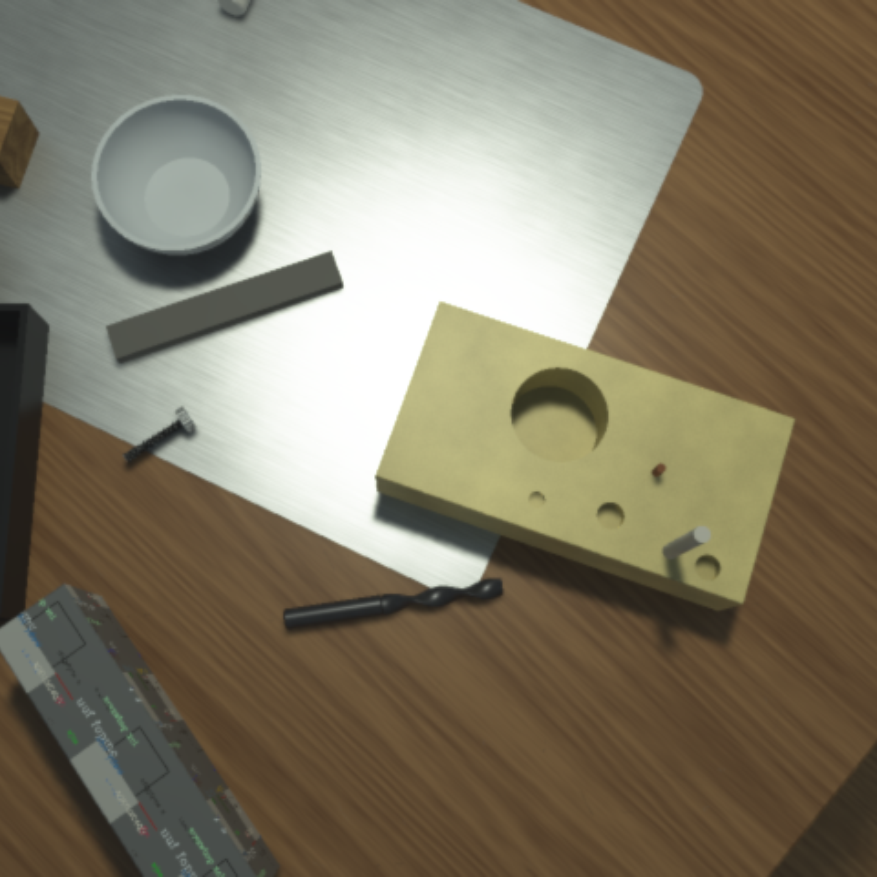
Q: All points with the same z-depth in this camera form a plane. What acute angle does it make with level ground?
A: 13 degrees
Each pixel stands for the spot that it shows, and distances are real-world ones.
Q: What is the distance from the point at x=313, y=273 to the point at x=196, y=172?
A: 10 centimeters
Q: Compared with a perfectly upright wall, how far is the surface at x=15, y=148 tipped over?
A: 0 degrees
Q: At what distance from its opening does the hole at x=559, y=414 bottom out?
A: 4 centimeters
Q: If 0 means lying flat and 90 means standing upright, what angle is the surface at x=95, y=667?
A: 0 degrees
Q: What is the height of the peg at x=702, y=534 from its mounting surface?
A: 6 centimeters
